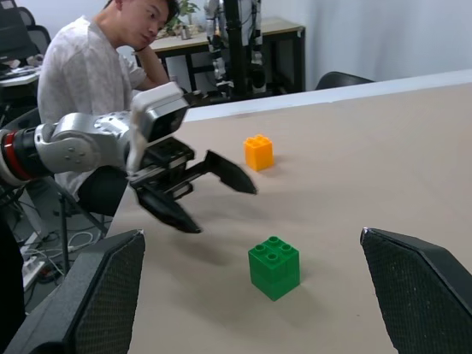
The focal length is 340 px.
With the gripper opened to 9 cm, will the orange cube at (259, 153) fit between the fingers? Return a boolean. true
